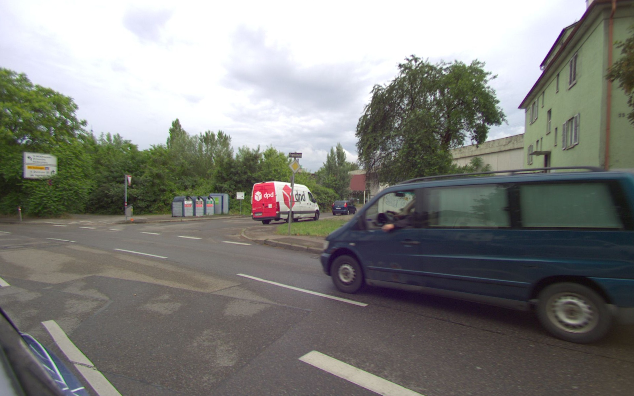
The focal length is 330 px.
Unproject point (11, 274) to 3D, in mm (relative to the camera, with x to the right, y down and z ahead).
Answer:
(-6184, 1559, 6776)

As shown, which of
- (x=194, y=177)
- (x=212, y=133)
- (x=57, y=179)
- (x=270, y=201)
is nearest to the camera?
(x=270, y=201)

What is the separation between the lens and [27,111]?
24.3m

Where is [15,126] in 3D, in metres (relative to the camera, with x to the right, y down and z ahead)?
(-24.25, -5.63, 26.95)

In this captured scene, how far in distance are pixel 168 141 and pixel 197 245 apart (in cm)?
4696

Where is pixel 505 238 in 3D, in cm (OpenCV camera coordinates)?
(231, 48, 392)

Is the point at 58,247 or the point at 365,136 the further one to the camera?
the point at 365,136

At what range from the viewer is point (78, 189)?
999 inches

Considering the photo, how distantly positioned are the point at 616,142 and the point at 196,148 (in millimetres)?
39502

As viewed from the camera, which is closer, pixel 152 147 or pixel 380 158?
pixel 380 158

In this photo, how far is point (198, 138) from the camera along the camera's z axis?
127 ft

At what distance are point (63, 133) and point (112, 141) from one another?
1749 cm

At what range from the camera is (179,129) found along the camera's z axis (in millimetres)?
52415

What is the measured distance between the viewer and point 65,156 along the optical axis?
98.7ft

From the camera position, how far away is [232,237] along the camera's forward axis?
14.1 metres

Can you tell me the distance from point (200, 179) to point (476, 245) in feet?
126

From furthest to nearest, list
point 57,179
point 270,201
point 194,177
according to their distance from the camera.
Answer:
point 194,177
point 57,179
point 270,201

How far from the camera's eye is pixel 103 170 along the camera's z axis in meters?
36.3

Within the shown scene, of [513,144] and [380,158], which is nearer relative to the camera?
[380,158]

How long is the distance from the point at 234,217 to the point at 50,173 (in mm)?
14094

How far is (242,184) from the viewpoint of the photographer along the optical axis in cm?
3481

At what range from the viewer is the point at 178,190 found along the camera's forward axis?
34041mm

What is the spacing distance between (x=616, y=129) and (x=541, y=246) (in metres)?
12.4
